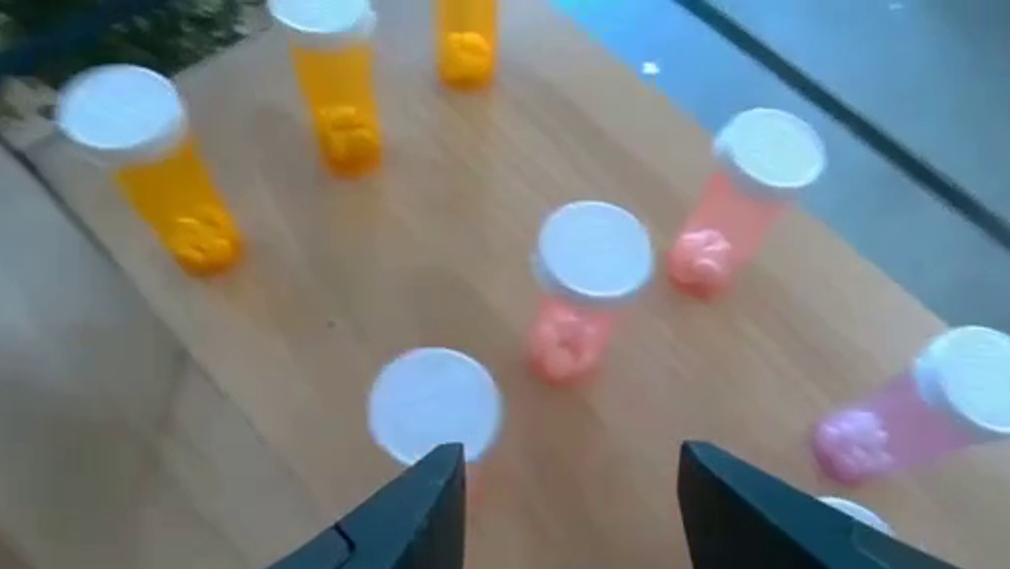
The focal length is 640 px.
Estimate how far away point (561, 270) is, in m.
0.146
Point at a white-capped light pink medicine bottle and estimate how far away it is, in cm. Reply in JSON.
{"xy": [767, 147], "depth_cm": 16.6}
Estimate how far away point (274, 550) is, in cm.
31.4
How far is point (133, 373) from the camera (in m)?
0.341
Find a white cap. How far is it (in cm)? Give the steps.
Position in the image: (436, 395)
Edge pixels: (369, 406), (500, 406)
Size in the image = 500 − 369 = 131 px
Physical size ≈ 2.6 cm
Distance = focal length × physical size ÷ size in the image = 640 × 2.6 ÷ 131 = 12.7 cm
